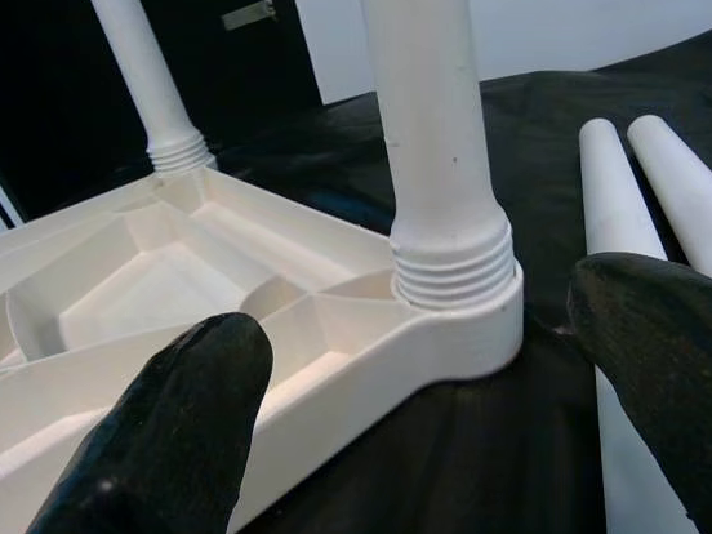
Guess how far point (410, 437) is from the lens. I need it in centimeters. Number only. 19.1
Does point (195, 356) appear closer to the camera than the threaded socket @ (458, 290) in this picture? Yes.
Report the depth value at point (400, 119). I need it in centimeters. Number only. 17.2
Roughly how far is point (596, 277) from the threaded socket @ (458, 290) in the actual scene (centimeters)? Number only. 9.6
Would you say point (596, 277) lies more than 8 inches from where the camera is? No.
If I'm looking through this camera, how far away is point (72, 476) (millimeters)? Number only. 63
